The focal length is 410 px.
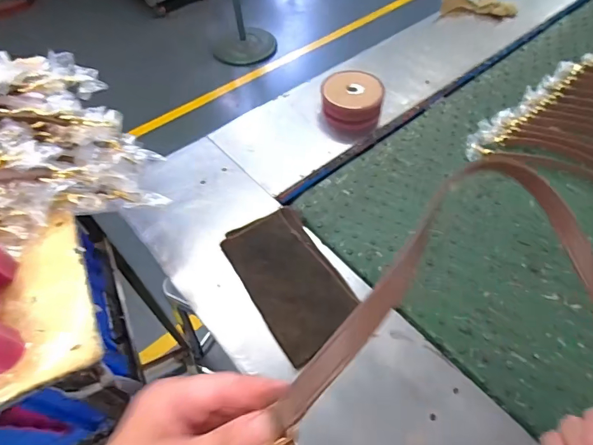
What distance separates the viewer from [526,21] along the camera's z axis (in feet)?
3.28

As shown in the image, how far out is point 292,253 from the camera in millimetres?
620

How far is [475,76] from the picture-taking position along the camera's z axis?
0.90 metres

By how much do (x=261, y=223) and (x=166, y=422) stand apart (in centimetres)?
43.6

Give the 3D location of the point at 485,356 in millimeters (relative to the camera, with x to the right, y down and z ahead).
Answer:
(259, 183, 540)

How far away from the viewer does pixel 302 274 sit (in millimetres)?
599

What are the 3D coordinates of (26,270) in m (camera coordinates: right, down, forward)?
(-0.237, 0.042, 0.384)

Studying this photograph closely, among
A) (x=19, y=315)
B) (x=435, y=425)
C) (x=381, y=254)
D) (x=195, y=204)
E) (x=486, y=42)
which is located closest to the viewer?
(x=19, y=315)

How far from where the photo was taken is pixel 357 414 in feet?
1.61

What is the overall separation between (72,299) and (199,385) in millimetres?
186

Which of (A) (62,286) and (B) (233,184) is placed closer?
(A) (62,286)

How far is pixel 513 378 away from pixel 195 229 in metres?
0.52

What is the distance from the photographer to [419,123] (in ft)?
2.69

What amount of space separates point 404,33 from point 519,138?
40.6cm

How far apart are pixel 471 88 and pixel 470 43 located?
0.15 metres

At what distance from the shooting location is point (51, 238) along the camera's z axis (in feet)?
1.32

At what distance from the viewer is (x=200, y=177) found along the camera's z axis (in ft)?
2.42

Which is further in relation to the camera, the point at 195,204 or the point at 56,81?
the point at 195,204

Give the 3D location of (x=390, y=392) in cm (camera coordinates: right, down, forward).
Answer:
(11.8, 21.2, 50.1)

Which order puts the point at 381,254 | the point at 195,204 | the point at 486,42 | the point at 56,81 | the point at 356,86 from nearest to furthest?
the point at 56,81
the point at 381,254
the point at 195,204
the point at 356,86
the point at 486,42

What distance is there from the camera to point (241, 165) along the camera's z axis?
2.462 feet

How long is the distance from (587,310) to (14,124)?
2.439 feet

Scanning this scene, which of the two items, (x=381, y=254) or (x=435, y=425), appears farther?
(x=381, y=254)
